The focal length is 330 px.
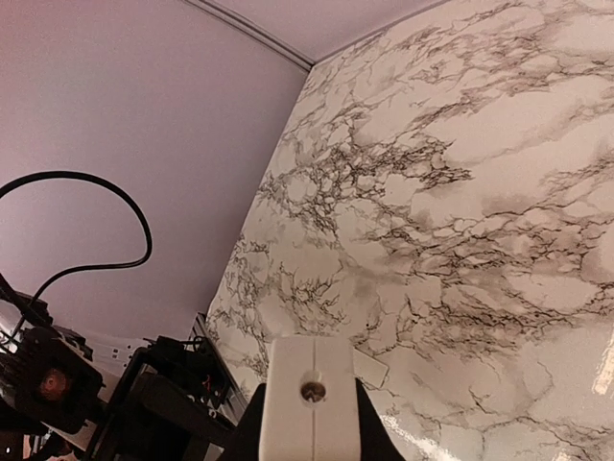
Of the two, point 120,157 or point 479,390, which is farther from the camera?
point 120,157

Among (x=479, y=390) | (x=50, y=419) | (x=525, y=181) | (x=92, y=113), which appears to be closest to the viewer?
(x=50, y=419)

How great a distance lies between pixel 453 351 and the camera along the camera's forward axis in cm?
24.4

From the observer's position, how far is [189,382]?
199mm

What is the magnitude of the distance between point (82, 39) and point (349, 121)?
658 mm

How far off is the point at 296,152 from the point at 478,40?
410 millimetres

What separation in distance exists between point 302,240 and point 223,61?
1.756 feet

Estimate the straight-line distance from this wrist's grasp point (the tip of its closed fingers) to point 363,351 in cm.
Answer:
25.6

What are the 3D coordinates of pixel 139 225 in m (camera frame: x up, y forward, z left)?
(0.007, 0.707, 0.371)

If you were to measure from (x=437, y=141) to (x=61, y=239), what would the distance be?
76.6cm

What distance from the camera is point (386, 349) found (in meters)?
0.306

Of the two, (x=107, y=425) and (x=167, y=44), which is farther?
(x=167, y=44)

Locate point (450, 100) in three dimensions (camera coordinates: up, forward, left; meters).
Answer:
(0.153, 0.348, -0.181)

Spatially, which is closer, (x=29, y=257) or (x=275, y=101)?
(x=29, y=257)

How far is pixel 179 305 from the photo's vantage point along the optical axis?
774 mm

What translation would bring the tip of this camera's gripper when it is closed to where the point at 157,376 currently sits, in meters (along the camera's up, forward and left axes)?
(-0.027, 0.060, 0.078)

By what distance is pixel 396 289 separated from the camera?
1.065 feet

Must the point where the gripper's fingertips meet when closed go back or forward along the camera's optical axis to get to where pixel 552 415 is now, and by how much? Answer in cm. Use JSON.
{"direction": "forward", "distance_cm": 6.0}

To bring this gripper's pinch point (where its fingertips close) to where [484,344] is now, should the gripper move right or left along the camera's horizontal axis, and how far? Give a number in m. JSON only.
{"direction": "right", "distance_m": 0.145}

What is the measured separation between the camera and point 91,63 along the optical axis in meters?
0.601

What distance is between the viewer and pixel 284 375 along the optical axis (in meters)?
0.066

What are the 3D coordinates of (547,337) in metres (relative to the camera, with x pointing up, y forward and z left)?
(-0.078, 0.181, -0.177)

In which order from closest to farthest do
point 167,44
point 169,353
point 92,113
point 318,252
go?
1. point 318,252
2. point 169,353
3. point 92,113
4. point 167,44

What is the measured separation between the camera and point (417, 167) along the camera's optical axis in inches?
14.21

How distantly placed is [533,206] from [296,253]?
354mm

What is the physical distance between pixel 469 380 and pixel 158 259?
70.1 centimetres

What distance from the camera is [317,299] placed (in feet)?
1.407
